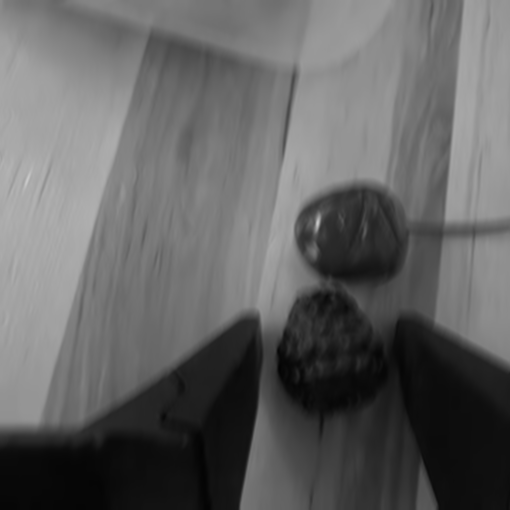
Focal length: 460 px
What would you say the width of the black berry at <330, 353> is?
about 2.2cm
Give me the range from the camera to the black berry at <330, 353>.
about 9.5cm
